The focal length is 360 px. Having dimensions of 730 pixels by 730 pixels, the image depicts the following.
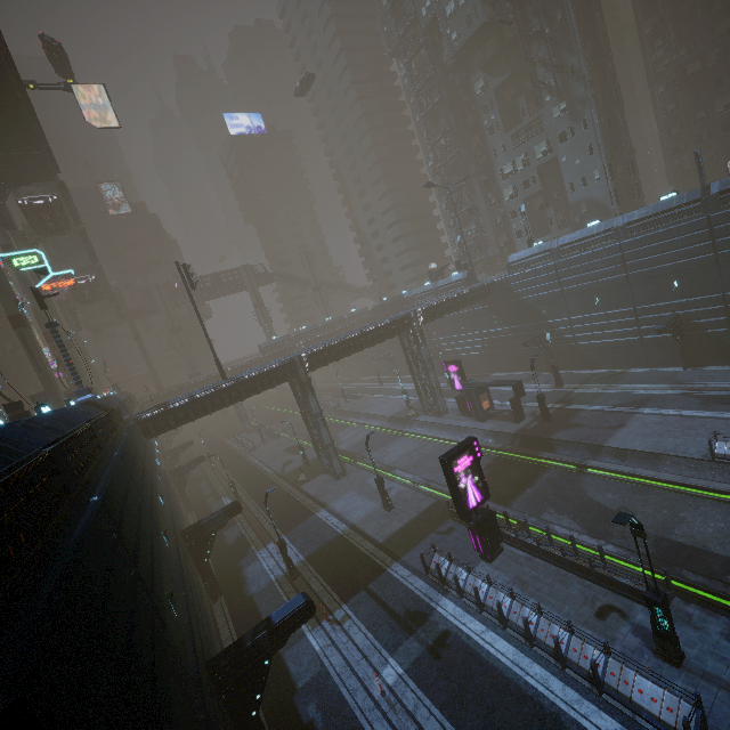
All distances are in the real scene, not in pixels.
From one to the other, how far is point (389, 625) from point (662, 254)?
34.2 metres

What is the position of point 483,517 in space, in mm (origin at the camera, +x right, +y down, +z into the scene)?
(5867, 7568, 18141)

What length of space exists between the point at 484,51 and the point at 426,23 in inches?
376

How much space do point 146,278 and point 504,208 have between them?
68918 millimetres

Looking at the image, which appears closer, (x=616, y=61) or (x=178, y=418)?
(x=178, y=418)

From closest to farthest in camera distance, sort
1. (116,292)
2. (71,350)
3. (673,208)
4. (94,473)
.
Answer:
(94,473) < (673,208) < (71,350) < (116,292)

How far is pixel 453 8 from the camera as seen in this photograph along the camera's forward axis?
4753 centimetres

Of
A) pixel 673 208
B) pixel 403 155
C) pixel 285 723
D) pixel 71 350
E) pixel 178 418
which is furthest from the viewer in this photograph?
pixel 403 155

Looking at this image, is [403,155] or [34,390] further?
[403,155]

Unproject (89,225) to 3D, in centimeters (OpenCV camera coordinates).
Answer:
(-5585, -2833, 7400)

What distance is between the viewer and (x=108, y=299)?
2318 inches

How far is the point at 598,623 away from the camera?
13.7 m

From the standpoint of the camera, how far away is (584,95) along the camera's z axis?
42062 millimetres

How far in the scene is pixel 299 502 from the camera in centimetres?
3173

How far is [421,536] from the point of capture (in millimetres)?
21875

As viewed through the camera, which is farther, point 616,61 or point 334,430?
point 616,61

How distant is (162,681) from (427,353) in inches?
1371

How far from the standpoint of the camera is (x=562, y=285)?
37531mm

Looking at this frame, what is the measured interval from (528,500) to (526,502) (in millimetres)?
269

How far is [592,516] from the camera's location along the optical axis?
2034 cm

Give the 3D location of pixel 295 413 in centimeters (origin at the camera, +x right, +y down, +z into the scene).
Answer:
(-1358, 954, 7181)

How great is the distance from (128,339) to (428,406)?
226 feet

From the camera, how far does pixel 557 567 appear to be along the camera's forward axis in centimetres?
1661
